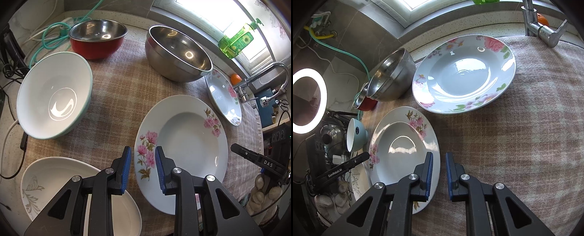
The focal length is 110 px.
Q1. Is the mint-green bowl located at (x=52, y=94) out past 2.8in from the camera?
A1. yes

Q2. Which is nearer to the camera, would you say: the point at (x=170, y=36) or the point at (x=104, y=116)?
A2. the point at (x=104, y=116)

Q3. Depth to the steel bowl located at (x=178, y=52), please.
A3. roughly 8in

